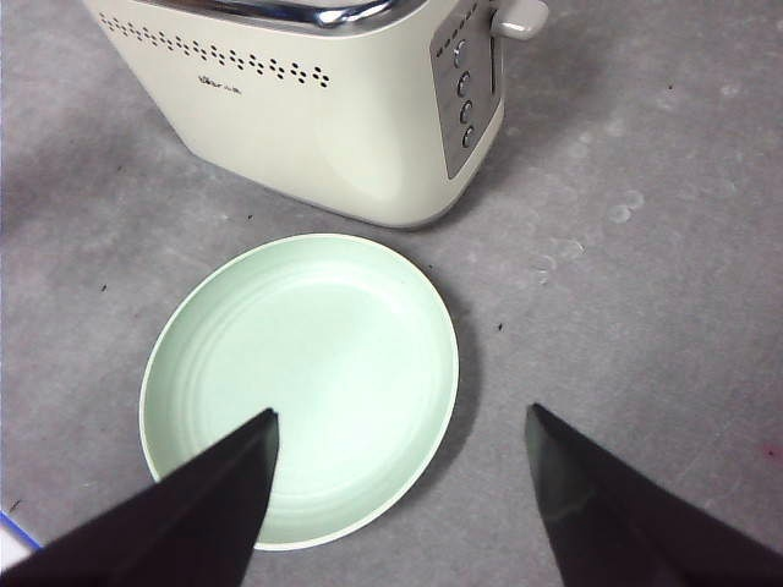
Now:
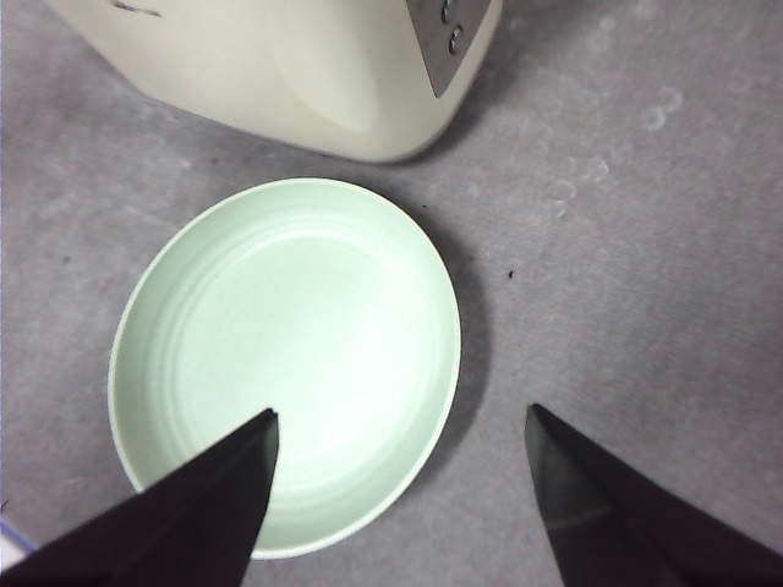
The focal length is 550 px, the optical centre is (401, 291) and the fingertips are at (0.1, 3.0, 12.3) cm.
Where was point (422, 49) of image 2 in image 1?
[443, 139]
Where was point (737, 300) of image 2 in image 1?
[684, 359]
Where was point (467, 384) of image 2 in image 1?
[460, 415]
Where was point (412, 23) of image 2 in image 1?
[439, 119]
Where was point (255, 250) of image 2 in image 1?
[281, 290]
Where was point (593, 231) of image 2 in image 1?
[569, 297]
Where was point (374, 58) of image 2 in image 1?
[408, 141]
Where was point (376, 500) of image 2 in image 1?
[373, 507]
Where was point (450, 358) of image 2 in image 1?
[448, 387]
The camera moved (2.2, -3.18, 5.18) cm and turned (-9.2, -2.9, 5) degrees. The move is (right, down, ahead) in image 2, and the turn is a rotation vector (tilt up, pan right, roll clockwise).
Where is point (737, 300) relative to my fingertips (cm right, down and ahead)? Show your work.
Match in image 1: (684, 359)
Lens distortion: small
Corrected for the turn = (684, 359) rotated by (9.2, 2.9, -5) degrees = (720, 244)
Disparity in y = 244 - 300 = -56 px
Pixels from centre = 244 - 291 = -47 px
Depth = (focal length * move down - pixels from centre * move ahead) / disparity = (550 * (-3.18) - (-47) * 5.18) / (-56) = (-1749 - (-243.46)) / (-56) = -1505.54 / (-56) = 26.9 cm
Right of the camera: about 16.2 cm
Down from the camera: about 0.4 cm
Offset = (right, down, depth) - fingertips = (16.2, 0.4, 26.9) - (0.1, 3.0, 12.3) = (16.1, -2.6, 14.6) cm
Between the fingers? no
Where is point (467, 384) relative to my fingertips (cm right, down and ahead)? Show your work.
Match in image 1: (460, 415)
Lens distortion: small
Corrected for the turn = (460, 415) rotated by (9.2, 2.9, -5) degrees = (493, 319)
Disparity in y = 319 - 384 = -65 px
Pixels from centre = 319 - 291 = 28 px
Depth = (focal length * move down - pixels from centre * move ahead) / disparity = (550 * (-3.18) - 28 * 5.18) / (-65) = (-1749 - 145.04) / (-65) = -1894.04 / (-65) = 29.1 cm
Right of the camera = (x - centre x) * depth / focal length = (467 - 401) * 29.1 / 550 = 3.5 cm
Down from the camera = (y - centre y) * depth / focal length = (384 - 291) * 29.1 / 550 = 4.9 cm
Offset = (right, down, depth) - fingertips = (3.5, 4.9, 29.1) - (0.1, 3.0, 12.3) = (3.4, 1.9, 16.8) cm
Between the fingers? no
